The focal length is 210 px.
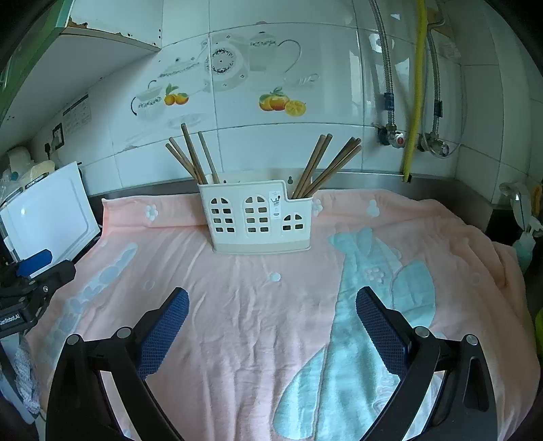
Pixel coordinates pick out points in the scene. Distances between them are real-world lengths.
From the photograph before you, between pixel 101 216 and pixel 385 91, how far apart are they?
87.0cm

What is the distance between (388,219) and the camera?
1.465ft

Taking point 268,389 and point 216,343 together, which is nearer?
point 268,389

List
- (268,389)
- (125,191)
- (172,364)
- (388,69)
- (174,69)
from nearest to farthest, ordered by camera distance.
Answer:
(268,389) < (172,364) < (388,69) < (174,69) < (125,191)

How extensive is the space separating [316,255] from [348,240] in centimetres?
8.7

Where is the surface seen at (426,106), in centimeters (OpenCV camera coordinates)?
(36.1, -28.9, 31.9)

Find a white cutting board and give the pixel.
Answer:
(48,217)

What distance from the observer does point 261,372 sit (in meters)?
0.201

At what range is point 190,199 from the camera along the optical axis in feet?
1.534

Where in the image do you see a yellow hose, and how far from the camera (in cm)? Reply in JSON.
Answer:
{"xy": [416, 92], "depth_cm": 29.7}

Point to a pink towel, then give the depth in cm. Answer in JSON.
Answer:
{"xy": [244, 305], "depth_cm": 29.0}

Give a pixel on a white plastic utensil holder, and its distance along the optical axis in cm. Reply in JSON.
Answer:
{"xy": [258, 221], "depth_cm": 35.8}

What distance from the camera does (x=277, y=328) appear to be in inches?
9.98

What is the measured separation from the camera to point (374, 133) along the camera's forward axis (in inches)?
15.79

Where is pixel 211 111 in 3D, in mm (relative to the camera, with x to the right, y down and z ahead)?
(-131, -265, 398)

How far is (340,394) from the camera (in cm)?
16.6

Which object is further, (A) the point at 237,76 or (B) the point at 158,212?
(B) the point at 158,212

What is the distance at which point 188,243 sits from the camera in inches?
17.14

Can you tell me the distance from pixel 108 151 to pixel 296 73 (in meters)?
0.545

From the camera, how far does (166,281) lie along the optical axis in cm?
33.6

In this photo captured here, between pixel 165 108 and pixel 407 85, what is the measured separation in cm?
57.5
